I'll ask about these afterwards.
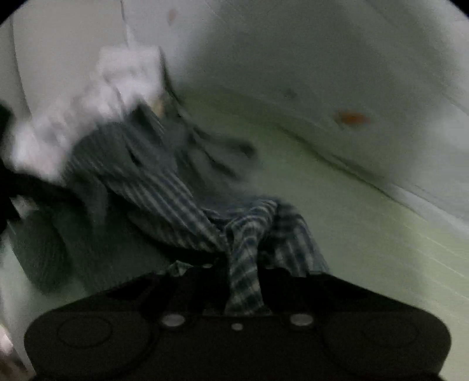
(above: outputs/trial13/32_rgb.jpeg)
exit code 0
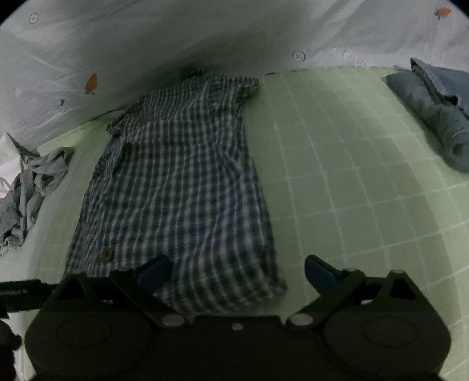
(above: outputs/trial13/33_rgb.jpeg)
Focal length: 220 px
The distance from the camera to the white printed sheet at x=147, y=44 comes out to 30 centimeters.
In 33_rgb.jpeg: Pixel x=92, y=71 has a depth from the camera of 32 centimeters.
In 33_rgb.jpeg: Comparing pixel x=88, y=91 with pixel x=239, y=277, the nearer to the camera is pixel x=239, y=277.
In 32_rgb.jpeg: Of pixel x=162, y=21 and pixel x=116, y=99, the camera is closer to pixel x=162, y=21.
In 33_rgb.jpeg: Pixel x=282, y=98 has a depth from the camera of 32 centimeters.
